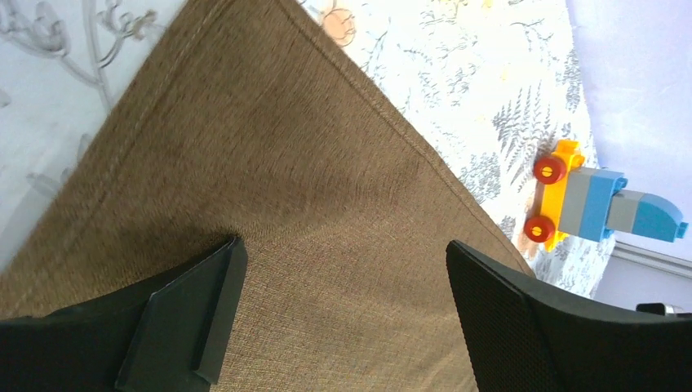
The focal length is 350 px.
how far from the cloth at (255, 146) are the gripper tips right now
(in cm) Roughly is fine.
5 centimetres

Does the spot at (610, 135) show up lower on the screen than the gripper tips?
no

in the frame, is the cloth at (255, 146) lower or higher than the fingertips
higher

